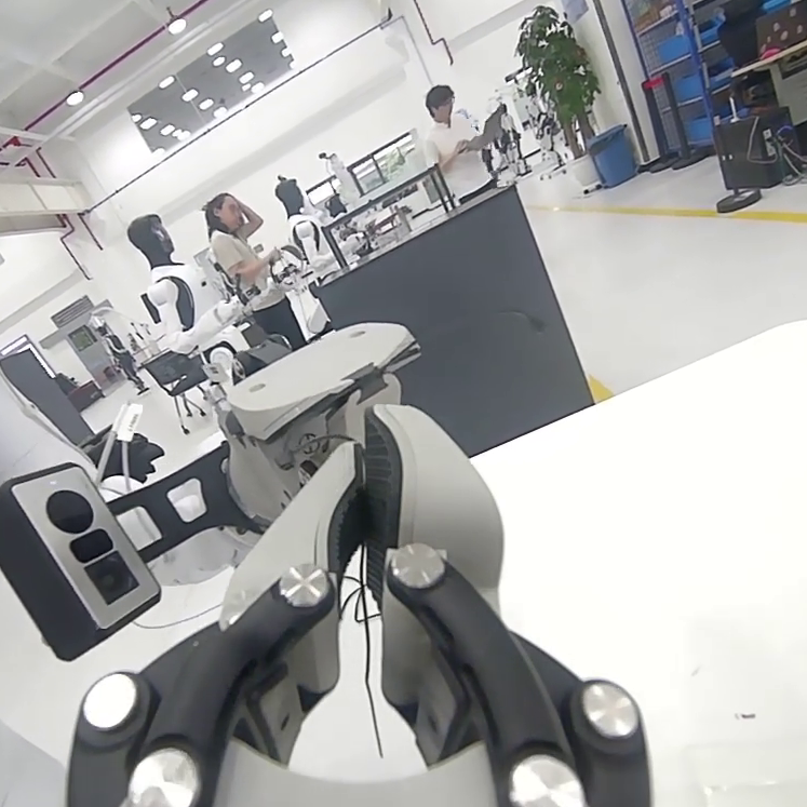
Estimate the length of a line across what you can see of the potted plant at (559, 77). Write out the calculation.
Physical size: about 133.7 cm
Endpoints: (525, 21), (593, 134)
Size in pixels = sqrt((593 - 525)^2 + (134 - 21)^2) = 132 px
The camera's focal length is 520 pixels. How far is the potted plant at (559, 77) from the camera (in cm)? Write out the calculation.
Distance from the camera = focal length * physical size / size in pixels = 520 * 133.7 / 132 = 526.7 cm
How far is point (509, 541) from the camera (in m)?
0.587
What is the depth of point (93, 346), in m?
6.119
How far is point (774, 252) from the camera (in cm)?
243.4
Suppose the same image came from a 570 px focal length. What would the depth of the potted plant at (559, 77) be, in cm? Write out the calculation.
Distance from the camera = focal length * physical size / size in pixels = 570 * 133.7 / 132 = 577.3 cm
